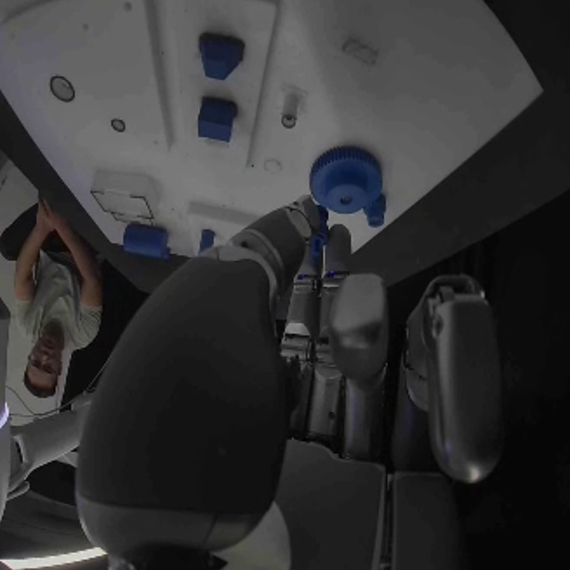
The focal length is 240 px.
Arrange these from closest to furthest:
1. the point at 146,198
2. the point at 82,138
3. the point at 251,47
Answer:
the point at 251,47
the point at 82,138
the point at 146,198

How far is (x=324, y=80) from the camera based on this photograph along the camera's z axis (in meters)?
0.121

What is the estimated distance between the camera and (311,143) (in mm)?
164

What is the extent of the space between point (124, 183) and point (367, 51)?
8.80 inches

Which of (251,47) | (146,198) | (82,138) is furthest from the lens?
(146,198)

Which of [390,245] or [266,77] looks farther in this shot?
[390,245]

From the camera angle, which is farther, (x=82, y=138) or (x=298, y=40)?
(x=82, y=138)

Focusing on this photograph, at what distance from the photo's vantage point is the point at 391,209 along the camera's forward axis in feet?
0.681

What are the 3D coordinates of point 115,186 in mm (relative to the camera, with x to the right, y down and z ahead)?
(-165, -81, 189)

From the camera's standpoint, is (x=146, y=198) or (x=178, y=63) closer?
(x=178, y=63)

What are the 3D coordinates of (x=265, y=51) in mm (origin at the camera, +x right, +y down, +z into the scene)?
(-8, -98, 101)

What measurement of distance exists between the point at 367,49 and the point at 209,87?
0.092 metres

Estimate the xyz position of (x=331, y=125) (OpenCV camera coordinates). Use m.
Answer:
(0.033, -0.087, 0.149)

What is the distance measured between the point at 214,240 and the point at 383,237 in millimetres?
195

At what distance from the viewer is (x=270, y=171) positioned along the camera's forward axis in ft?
0.632

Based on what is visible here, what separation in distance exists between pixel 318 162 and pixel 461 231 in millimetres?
169

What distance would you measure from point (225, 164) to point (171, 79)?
7.2cm

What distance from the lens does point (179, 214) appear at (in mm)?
263

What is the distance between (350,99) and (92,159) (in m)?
0.226

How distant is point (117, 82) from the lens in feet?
0.348

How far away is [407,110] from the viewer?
126 mm

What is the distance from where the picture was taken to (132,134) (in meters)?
0.146

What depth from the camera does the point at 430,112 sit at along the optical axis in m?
0.122
